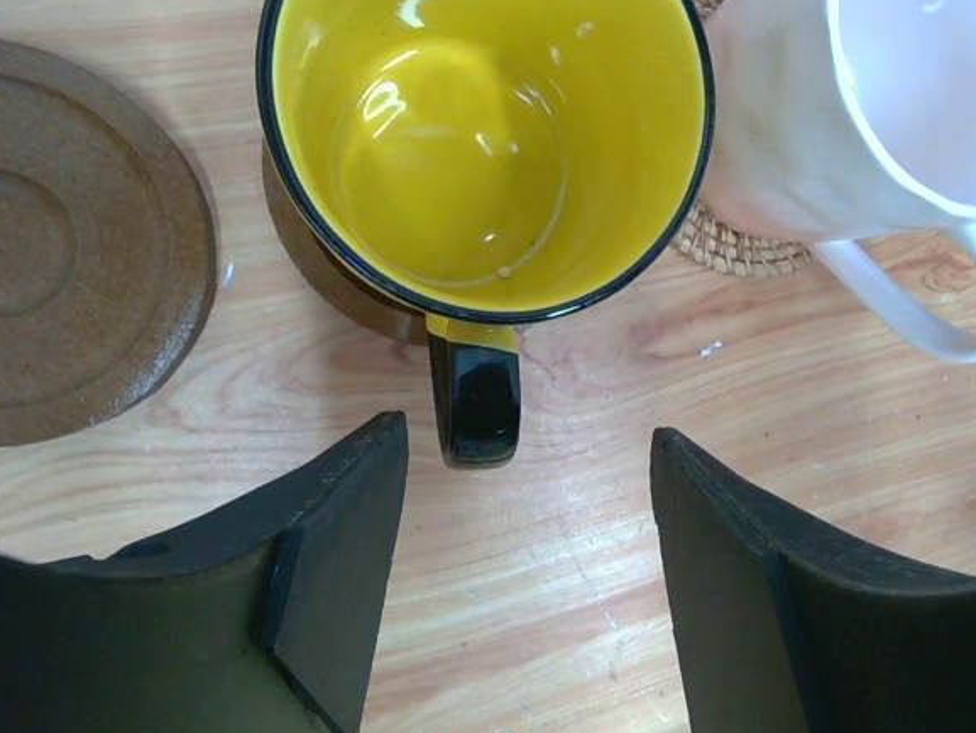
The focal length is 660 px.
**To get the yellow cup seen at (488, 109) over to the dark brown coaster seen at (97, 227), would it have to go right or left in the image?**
Left.

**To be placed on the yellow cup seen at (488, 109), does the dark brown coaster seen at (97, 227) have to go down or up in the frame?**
Up.

